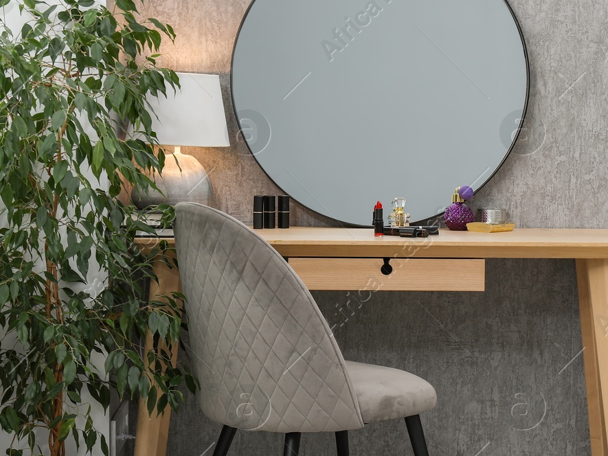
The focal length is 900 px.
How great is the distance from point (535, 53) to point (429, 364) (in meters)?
0.92

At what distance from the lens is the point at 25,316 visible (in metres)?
1.87

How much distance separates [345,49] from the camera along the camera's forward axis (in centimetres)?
251

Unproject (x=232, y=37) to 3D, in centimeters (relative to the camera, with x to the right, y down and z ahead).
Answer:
(-20, -53, 256)

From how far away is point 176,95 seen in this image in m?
2.34

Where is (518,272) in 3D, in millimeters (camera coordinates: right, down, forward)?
(606, 127, 2493)

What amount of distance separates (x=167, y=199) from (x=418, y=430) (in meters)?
0.88

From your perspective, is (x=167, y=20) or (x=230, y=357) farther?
(x=167, y=20)

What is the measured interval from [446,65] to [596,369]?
93cm

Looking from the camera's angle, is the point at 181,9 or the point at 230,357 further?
the point at 181,9

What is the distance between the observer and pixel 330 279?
2.09m

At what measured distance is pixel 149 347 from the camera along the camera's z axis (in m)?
2.17

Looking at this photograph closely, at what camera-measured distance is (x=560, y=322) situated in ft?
8.15

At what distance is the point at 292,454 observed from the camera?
6.29 ft

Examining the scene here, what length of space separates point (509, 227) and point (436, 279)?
37 cm

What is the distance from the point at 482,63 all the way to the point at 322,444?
3.82ft

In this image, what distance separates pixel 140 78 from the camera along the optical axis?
205 cm

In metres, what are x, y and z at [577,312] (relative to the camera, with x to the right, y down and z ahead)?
(0.78, 0.24, 2.48)

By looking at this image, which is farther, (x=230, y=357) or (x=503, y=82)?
(x=503, y=82)

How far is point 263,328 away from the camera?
1862 mm

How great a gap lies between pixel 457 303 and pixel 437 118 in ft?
1.72
